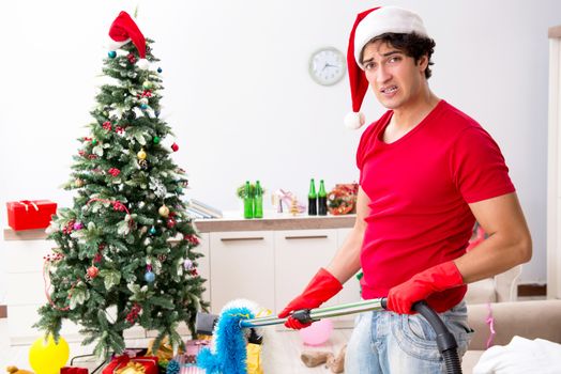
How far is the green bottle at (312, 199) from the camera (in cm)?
440.2
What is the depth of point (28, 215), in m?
4.04
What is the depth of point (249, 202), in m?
4.31
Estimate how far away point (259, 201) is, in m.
4.32
